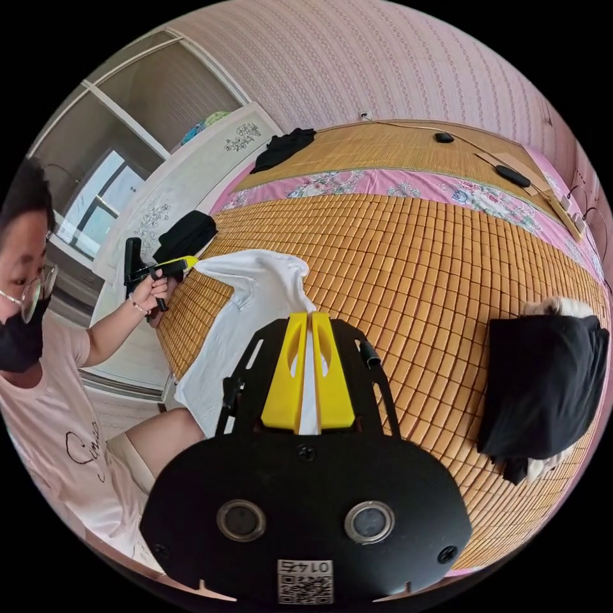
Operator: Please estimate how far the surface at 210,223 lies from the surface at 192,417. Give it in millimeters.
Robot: 849 mm
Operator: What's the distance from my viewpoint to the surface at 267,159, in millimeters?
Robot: 1054 mm
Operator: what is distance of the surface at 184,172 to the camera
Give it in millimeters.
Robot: 904 mm
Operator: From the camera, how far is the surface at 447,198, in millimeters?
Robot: 371 mm
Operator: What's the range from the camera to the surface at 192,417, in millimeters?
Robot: 483 mm
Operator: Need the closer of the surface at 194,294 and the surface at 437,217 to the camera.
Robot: The surface at 437,217
